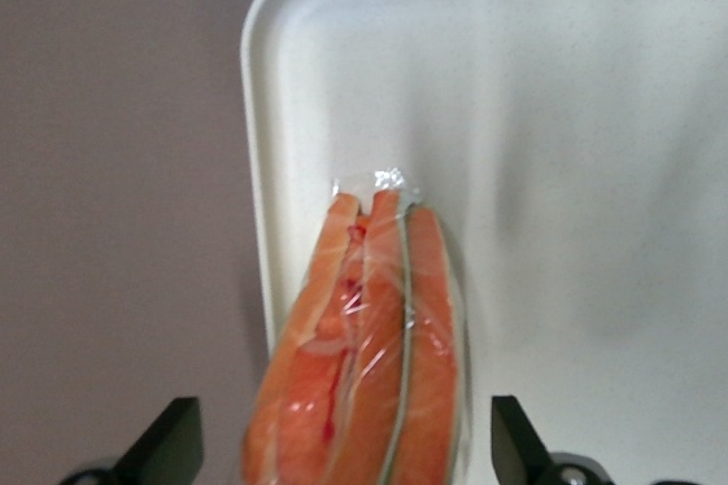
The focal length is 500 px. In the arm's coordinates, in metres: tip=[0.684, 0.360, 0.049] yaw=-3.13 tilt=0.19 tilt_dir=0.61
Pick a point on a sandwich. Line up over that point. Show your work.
Sandwich: pixel (362, 387)
Spot straight below the gripper: (350, 401)
Error right in the image ≈ 0.009 m
Error up in the image ≈ 0.020 m
Image right, in the arm's axes = (cos(yaw), sin(yaw)) = (cos(-3.13), sin(-3.13)) = (-1.000, -0.012)
Image up, in the arm's axes = (-sin(yaw), cos(yaw)) = (0.012, -1.000)
Move = error right × image right + error up × image up = 0.009 × (-1.000, -0.012) + 0.020 × (0.012, -1.000) = (-0.009, -0.020) m
New position = tip + move = (0.684, 0.360) + (-0.009, -0.020) = (0.675, 0.340) m
Length of the move = √((-0.009)² + (-0.020)²) = 0.022 m
Lined up before the move (within 0.02 m)? 0.022 ≥ 0.02, so no
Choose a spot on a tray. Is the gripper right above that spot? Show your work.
Tray: pixel (584, 178)
Spot straight below the gripper: (350, 401)
Error right in the image ≈ 0.076 m
Error up in the image ≈ 0.063 m
Image right, in the arm's axes = (cos(yaw), sin(yaw)) = (cos(-3.13), sin(-3.13)) = (-1.000, -0.012)
Image up, in the arm's axes = (-sin(yaw), cos(yaw)) = (0.012, -1.000)
Move = error right × image right + error up × image up = 0.076 × (-1.000, -0.012) + 0.063 × (0.012, -1.000) = (-0.075, -0.064) m
New position = tip + move = (0.684, 0.360) + (-0.075, -0.064) = (0.609, 0.296) m
Length of the move = √((-0.075)² + (-0.064)²) = 0.099 m
Lined up (within 0.02 m)? 0.099 ≥ 0.02, so no
